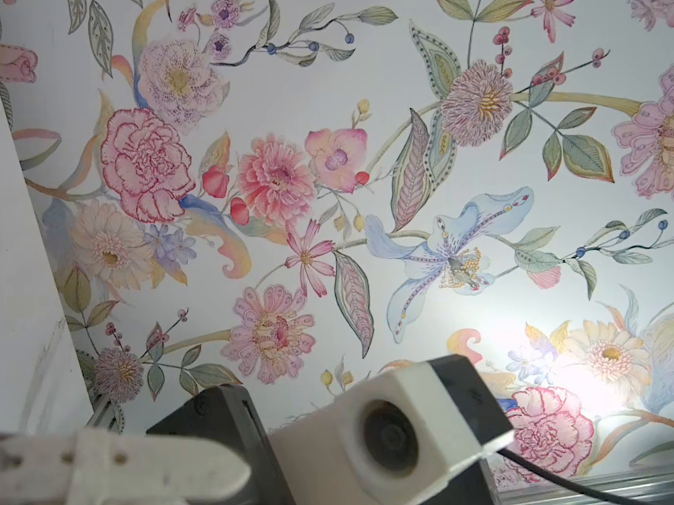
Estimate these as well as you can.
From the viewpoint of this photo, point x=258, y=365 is 72 centimetres away.
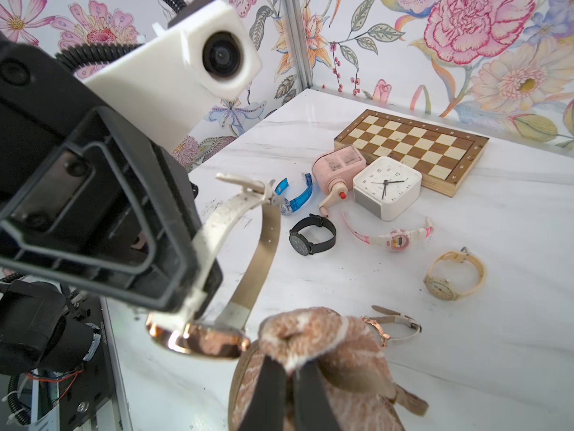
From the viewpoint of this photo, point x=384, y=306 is 32 centimetres away.
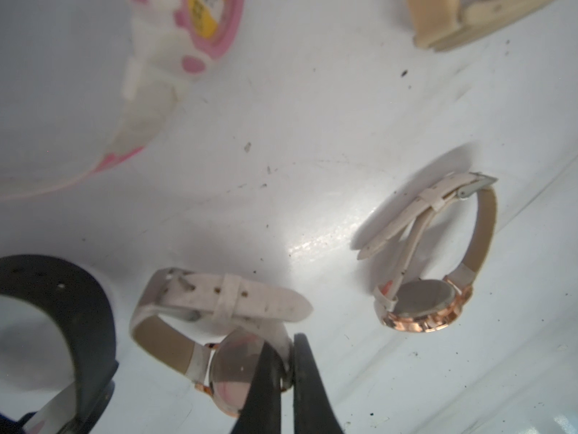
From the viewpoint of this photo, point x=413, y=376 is 15 centimetres away.
